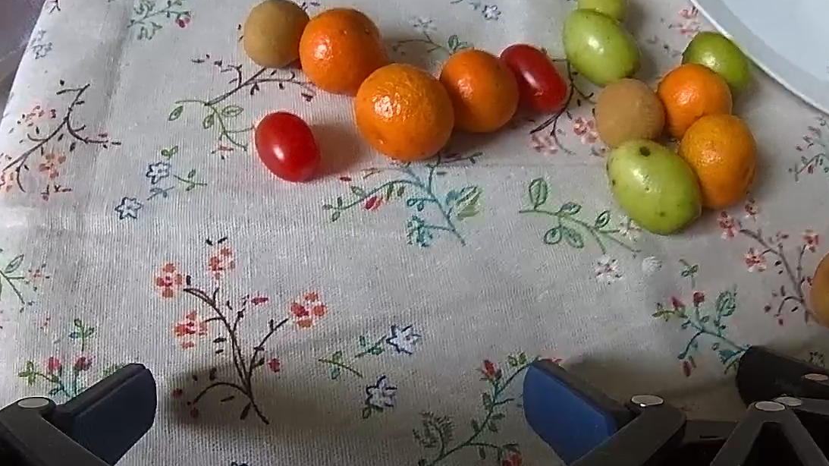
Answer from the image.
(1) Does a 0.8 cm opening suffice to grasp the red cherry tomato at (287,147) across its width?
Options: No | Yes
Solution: No
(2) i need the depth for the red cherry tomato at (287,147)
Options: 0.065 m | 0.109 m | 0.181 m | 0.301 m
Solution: 0.181 m
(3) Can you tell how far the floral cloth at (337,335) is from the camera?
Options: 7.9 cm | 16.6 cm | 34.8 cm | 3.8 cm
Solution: 16.6 cm
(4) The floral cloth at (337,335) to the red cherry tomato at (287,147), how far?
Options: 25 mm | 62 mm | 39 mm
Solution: 62 mm
